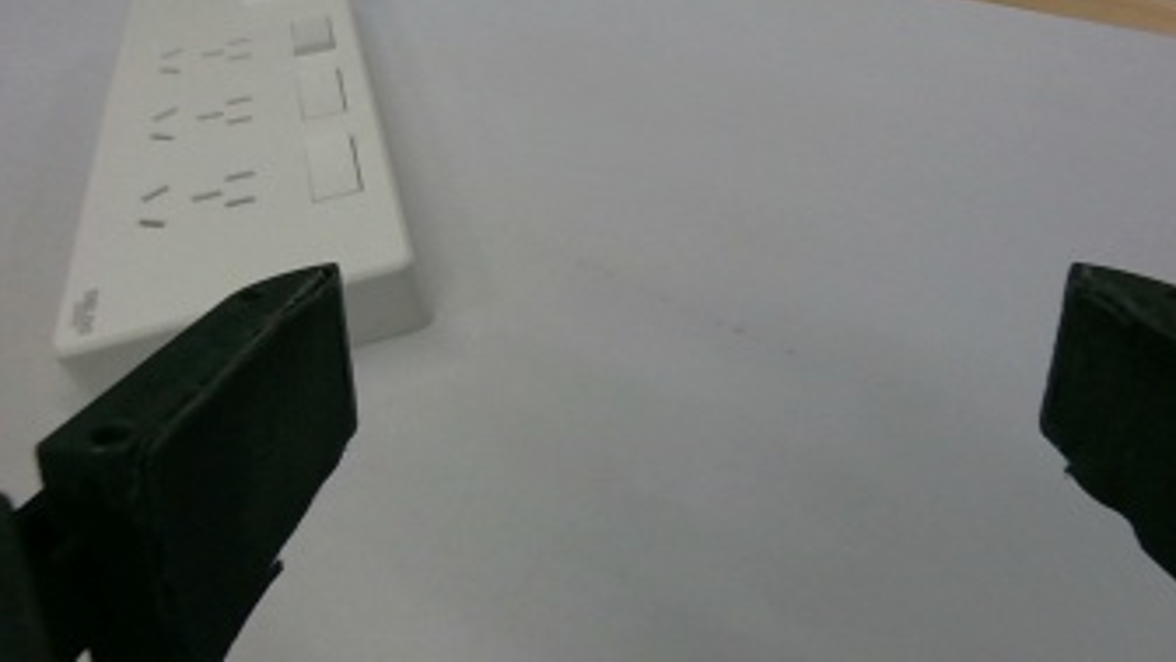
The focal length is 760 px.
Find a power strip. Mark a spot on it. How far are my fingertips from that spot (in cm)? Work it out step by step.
Where the fingertips would meet: pixel (689, 285), depth ~ 11.2 cm
Power strip: pixel (229, 152), depth ~ 23.2 cm
Forward = object depth - fingertip depth = 23.2 - 11.2 = 12.0 cm
Right of the fingertips ~ -13.1 cm
Down from the fingertips ~ -3.4 cm
Distance = sqrt(forward**2 + right**2 + down**2) = sqrt(12.0**2 + (-13.1)**2 + (-3.4)**2) = 18.1 cm
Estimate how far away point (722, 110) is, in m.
0.286
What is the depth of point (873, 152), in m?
0.266
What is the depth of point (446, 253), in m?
0.232
